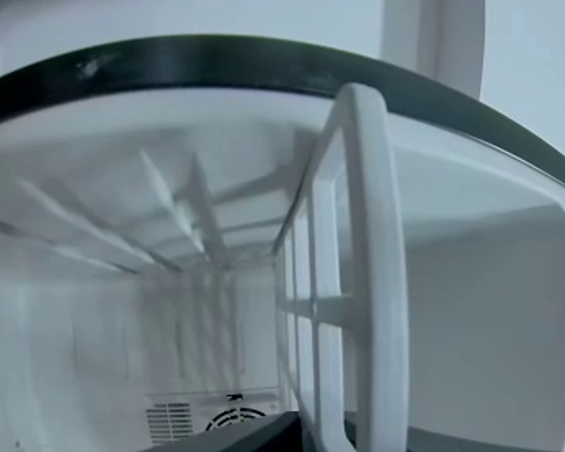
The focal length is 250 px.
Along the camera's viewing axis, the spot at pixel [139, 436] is 6.7 in out.
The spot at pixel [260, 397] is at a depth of 7.9 in.
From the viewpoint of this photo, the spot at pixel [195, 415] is 7.4 in away.
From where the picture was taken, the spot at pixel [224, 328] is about 8.6 in away.
